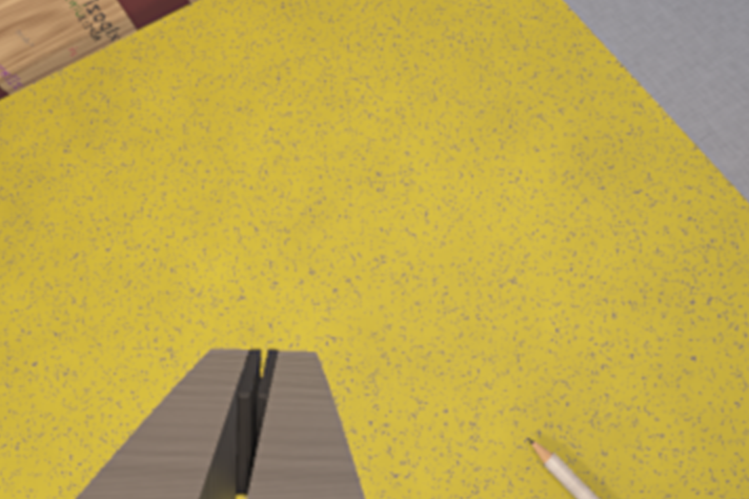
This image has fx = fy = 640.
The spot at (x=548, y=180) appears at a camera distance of 38.6cm.
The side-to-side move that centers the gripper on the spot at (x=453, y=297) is 8.0cm to the right.
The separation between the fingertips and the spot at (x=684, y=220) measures 33.1cm.
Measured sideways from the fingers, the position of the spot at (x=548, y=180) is 14.0cm to the right.
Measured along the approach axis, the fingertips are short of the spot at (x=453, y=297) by 24.3cm.
